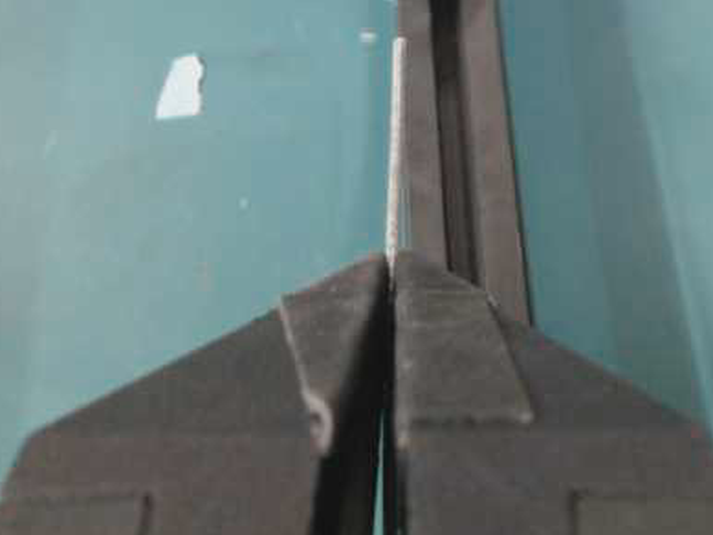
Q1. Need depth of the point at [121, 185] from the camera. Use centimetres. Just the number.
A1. 27.2

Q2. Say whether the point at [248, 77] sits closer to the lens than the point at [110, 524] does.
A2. no

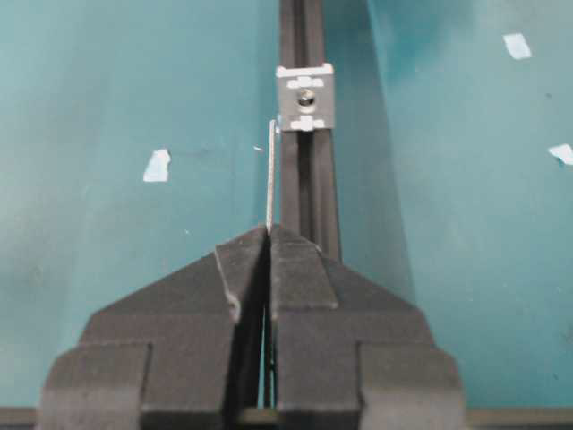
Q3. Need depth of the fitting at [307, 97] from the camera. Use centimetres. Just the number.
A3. 20.5

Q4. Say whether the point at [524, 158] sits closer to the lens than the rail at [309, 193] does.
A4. no

